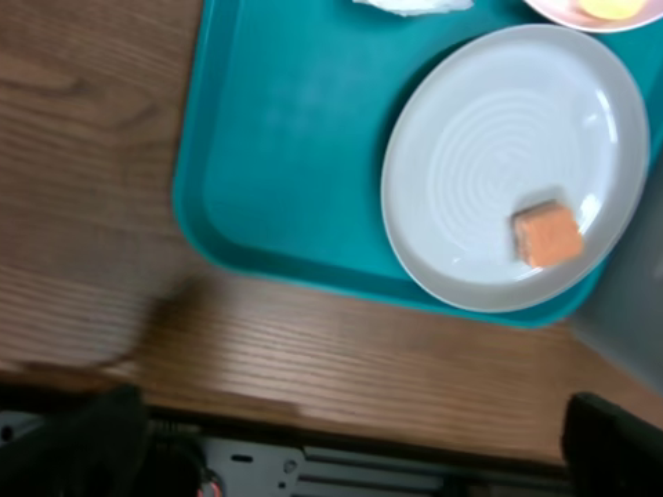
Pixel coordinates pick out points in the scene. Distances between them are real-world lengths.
[request] Distance between the spot at pixel (303, 258) and the spot at pixel (305, 459) please
A rough figure will do.
[reply] 159 mm.
[request] how far between the spot at pixel (228, 341) and the spot at pixel (648, 367)
A rough figure will do.
[reply] 284 mm.
[request] Can you measure the spot at pixel (470, 37) to the spot at pixel (213, 285)? A rough figure will do.
[reply] 225 mm.
[request] Which is nearest the camera out of the spot at pixel (648, 367) and the spot at pixel (305, 459)?
[reply] The spot at pixel (648, 367).
